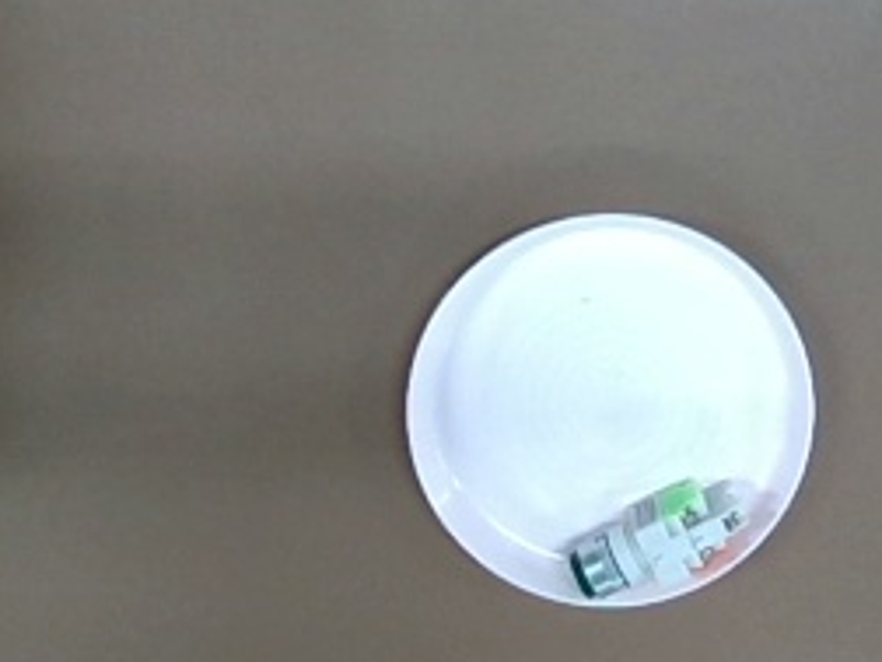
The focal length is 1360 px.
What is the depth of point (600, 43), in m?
0.605
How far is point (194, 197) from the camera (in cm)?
61.1
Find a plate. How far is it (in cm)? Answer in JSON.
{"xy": [614, 362], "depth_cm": 62.7}
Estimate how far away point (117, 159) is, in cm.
60.7
